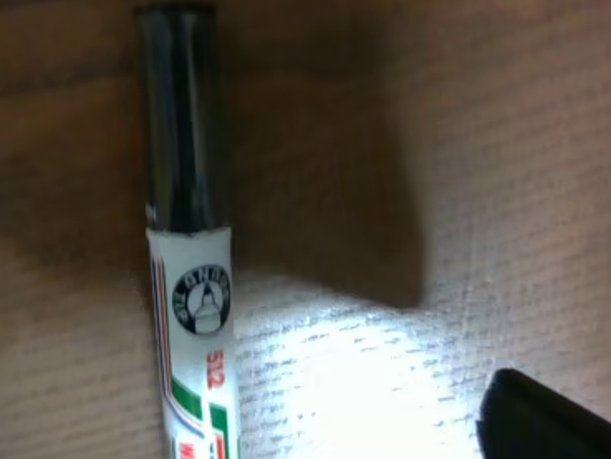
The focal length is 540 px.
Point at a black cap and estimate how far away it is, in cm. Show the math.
Pixel: (179, 40)
Endpoints: (176, 4), (187, 233)
Size in pixels = √((187 − 176)² + (233 − 4)²) = 229 px
Physical size ≈ 3.8 cm
Distance from the camera = focal length × physical size / size in pixels = 540 × 3.8 / 229 = 9.0 cm
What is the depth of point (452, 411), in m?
0.12
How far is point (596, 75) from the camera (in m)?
0.10
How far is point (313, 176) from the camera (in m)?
0.10
